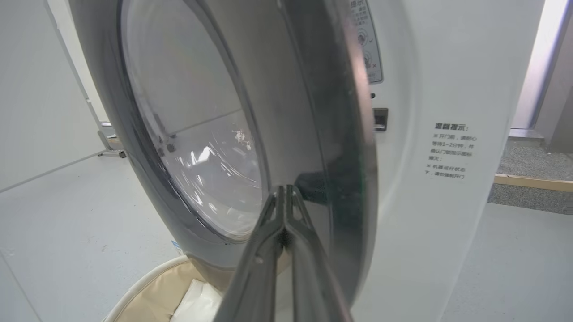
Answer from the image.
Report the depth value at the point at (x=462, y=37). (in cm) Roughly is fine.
13
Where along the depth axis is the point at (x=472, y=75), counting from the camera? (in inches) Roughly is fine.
6
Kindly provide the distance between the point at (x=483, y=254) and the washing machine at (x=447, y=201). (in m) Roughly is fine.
0.62
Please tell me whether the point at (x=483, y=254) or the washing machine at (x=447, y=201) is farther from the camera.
point at (x=483, y=254)
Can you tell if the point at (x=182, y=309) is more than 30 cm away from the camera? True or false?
true
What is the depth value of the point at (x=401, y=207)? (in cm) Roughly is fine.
21
